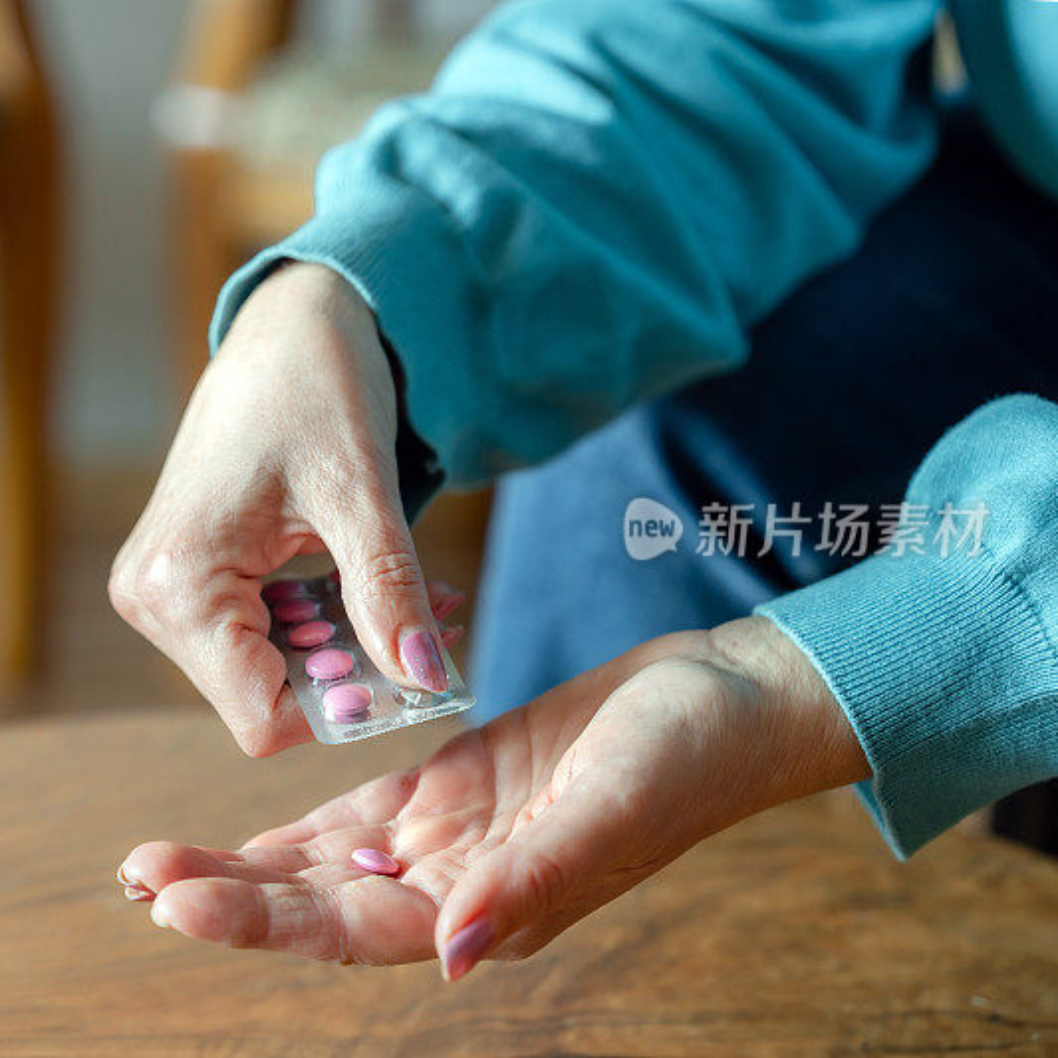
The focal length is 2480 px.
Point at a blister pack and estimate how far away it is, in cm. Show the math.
Location: (344, 667)
Opposite edges: (264, 600), (419, 723)
Span in pixels = √((419 - 264)² + (723 - 600)²) = 198 px
True span ≈ 5.7 cm
Depth = focal length · true span / span in pixels = 2480 · 5.7 / 198 = 71.4 cm
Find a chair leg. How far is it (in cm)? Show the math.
Location: (16, 433)
Opposite edges: (4, 699), (28, 167)
Span in pixels = √((28 - 4)² + (699 - 167)²) = 533 px
True span ≈ 34.7 cm
Depth = focal length · true span / span in pixels = 2480 · 34.7 / 533 = 161.5 cm
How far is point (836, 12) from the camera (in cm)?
89.0
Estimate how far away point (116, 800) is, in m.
0.855
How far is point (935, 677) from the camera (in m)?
0.712
